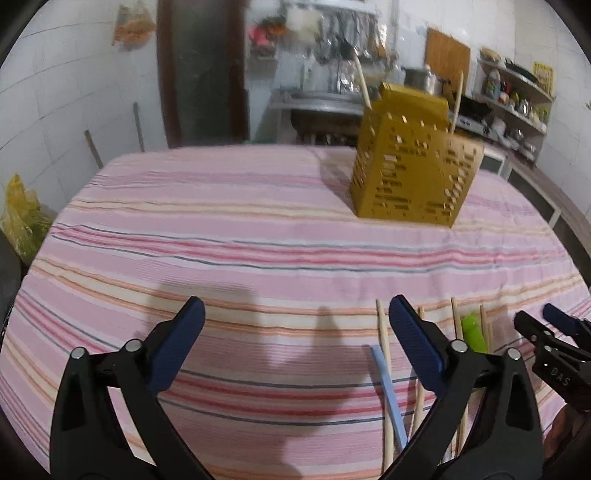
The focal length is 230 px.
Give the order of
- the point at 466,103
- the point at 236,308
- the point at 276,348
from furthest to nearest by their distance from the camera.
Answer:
1. the point at 466,103
2. the point at 236,308
3. the point at 276,348

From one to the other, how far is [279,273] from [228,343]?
0.262 feet

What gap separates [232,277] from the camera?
200mm

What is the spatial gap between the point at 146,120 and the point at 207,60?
653 mm

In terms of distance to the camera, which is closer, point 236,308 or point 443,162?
point 236,308

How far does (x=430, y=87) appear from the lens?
0.884 m

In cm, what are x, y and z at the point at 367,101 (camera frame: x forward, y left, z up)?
(24.1, -9.1, 16.9)

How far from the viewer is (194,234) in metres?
0.237

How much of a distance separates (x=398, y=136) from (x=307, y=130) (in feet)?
3.018

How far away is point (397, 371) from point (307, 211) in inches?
7.99

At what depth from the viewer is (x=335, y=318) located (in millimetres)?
176

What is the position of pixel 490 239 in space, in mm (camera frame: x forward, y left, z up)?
(252, -296, -6)

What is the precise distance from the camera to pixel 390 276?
208 millimetres

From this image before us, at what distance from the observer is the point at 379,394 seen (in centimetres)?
12.7

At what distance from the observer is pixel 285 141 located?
1.149 m

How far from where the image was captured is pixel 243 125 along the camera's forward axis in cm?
144.4

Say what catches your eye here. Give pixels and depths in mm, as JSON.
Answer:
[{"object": "yellow perforated holder", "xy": [413, 173], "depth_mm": 231}, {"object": "pale blue stick", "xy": [388, 391], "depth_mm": 124}]

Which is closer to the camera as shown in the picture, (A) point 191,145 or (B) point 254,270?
(B) point 254,270
